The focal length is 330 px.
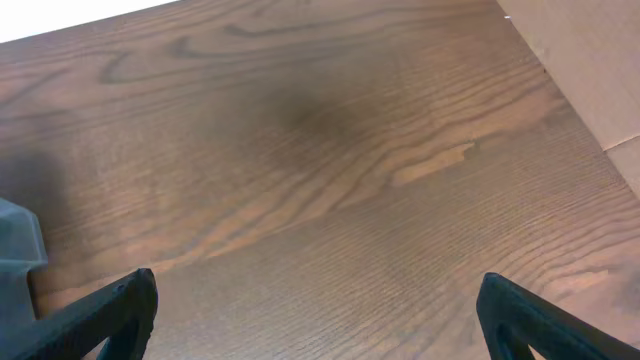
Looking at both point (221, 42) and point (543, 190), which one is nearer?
point (543, 190)

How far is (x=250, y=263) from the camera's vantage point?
1.136 ft

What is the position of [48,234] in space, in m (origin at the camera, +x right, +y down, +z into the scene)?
(-0.289, 0.060, 0.345)

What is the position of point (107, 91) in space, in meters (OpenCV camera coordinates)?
(-0.263, -0.110, 0.404)

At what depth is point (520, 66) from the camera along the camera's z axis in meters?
0.453

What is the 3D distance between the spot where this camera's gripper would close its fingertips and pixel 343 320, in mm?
264

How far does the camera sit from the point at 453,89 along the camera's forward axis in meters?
0.434

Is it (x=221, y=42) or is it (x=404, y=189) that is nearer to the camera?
(x=404, y=189)

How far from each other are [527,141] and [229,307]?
0.411 meters

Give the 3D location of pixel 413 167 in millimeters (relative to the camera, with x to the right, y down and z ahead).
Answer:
(117, -14, 393)

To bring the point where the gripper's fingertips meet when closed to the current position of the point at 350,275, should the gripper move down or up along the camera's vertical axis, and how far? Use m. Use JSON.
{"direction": "down", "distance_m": 0.069}

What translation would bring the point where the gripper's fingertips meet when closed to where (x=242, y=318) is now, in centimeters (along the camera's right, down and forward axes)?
(-7.6, 10.7, 23.4)

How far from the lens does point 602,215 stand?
38.5cm

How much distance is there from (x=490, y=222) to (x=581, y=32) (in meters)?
0.277

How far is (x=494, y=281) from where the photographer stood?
8.8 cm

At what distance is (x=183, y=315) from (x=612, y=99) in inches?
22.16

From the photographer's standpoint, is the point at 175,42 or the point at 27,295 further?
the point at 175,42

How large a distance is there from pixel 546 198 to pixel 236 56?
0.430m

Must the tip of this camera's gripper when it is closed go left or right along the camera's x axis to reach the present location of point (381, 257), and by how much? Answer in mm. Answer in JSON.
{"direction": "right", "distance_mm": 71}

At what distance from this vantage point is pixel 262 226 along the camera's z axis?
1.181 feet

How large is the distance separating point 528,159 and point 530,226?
3.40 inches

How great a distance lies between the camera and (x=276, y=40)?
444 mm

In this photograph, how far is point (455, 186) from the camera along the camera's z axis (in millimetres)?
388

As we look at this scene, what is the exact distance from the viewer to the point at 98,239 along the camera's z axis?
346 millimetres

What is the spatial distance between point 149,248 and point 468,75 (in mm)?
454
